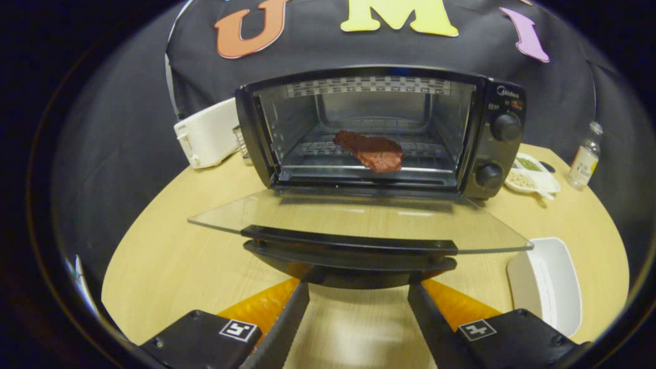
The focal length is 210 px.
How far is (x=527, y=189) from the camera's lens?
22.3cm

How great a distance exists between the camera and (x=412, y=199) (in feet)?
0.907

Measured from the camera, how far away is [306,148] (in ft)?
1.165

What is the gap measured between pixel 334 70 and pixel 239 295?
28.5cm

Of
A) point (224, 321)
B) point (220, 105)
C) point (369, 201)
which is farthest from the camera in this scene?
point (220, 105)

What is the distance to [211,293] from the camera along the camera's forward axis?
0.586 ft

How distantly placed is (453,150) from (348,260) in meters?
0.229

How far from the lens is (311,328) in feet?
0.450

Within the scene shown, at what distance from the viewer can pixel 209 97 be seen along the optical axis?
0.651m

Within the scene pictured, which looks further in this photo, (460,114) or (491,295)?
(460,114)

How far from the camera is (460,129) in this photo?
0.203 metres

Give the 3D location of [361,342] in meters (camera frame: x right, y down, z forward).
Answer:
(0.021, 0.149, 0.118)

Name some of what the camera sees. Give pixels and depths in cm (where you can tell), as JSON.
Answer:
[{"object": "white appliance", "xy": [208, 134], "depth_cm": 43.4}, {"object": "small white divided dish", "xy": [531, 173], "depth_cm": 25.1}, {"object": "pale wooden counter", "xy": [164, 267]}, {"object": "clear glass door", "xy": [355, 219]}, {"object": "white oblong tray", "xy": [548, 286]}, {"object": "little clear bottle", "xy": [585, 157]}]

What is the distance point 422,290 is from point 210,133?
540mm

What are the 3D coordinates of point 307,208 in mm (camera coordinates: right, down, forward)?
(-30, 40, 295)

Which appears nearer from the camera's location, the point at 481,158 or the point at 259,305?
the point at 259,305

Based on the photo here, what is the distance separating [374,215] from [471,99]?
20.5 centimetres

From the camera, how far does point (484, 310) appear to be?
62mm
